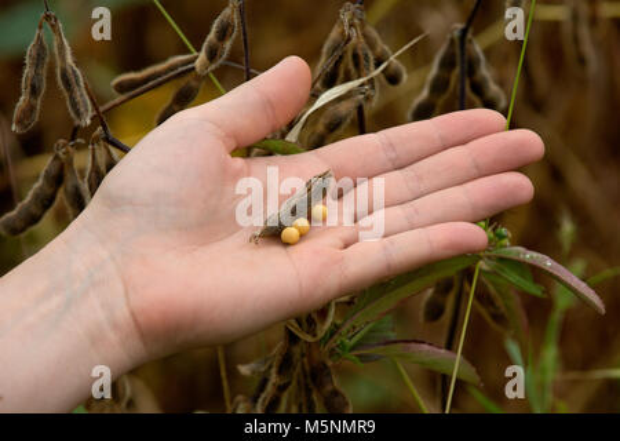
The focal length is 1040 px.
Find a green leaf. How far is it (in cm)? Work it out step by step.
Position in the image: (401, 290)
Edge pixels: (336, 332), (477, 255)
Apparent span = sqrt((477 - 336)^2 + (332 - 255)^2) = 161 px
Real span ≈ 6.6 cm
Distance = focal length * real span / apparent span = 1040 * 6.6 / 161 = 42.6 cm
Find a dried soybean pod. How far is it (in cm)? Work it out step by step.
Position in the image: (32, 84)
Edge pixels: (22, 132), (42, 18)
Apparent span = sqrt((42 - 22)^2 + (132 - 18)^2) = 116 px
Real span ≈ 4.9 cm
Distance = focal length * real span / apparent span = 1040 * 4.9 / 116 = 43.9 cm
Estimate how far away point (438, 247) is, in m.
0.415
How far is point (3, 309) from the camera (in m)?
0.433
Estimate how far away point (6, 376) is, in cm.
41.0
